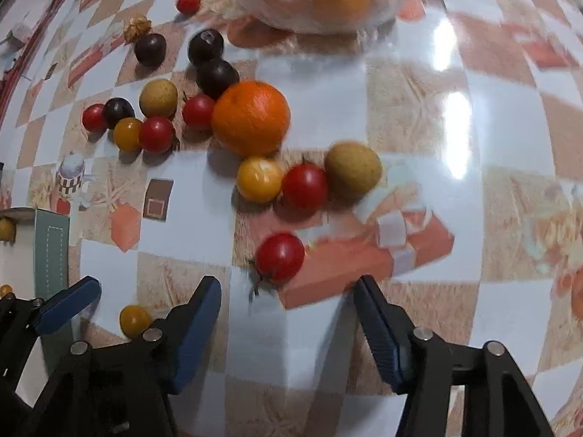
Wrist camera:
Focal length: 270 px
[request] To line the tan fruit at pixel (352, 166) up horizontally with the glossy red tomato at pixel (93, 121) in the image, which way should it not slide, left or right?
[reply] right
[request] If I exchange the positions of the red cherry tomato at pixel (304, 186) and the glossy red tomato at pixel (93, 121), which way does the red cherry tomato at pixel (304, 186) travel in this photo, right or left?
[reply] left
